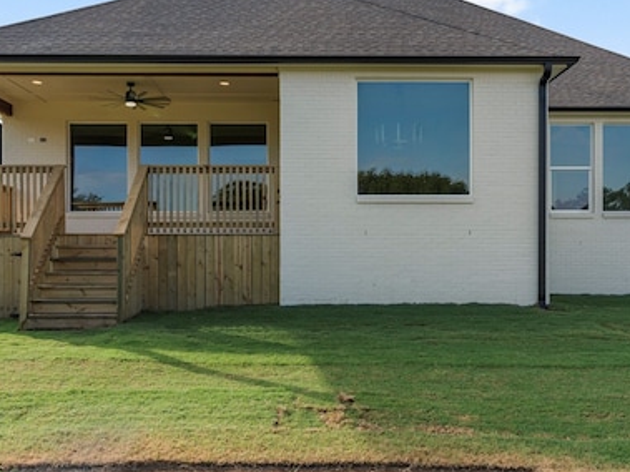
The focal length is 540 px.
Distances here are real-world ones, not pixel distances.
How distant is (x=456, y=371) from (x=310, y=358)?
1.46 metres

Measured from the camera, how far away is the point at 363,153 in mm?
8341

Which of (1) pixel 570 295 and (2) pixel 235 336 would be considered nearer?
(2) pixel 235 336

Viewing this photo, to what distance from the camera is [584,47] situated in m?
12.6

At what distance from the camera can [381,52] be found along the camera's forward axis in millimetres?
7986

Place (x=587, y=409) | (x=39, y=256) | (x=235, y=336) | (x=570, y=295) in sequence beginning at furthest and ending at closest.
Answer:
(x=570, y=295), (x=39, y=256), (x=235, y=336), (x=587, y=409)

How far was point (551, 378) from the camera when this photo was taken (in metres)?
4.95

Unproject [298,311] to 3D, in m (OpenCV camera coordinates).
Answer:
(-0.23, 1.08, 7.98)

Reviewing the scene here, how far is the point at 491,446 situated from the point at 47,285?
6.55 meters

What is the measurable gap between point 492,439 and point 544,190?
18.0ft

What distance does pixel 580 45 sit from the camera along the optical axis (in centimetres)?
1264

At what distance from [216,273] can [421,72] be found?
4.47m

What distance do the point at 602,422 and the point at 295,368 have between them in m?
2.63

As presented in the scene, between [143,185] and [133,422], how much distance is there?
508 centimetres

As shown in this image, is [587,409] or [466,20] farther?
[466,20]

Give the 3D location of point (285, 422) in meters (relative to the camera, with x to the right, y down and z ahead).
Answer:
(-0.21, 1.33, 4.01)

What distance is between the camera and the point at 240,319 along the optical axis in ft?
24.9

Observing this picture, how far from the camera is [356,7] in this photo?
32.6ft

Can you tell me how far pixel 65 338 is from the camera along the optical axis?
673cm

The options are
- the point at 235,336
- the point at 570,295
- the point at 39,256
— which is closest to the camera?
the point at 235,336

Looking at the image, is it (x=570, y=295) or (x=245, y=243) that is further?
(x=570, y=295)

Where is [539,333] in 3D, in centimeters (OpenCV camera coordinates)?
(276, 118, 669)

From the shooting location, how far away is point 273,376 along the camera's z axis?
199 inches
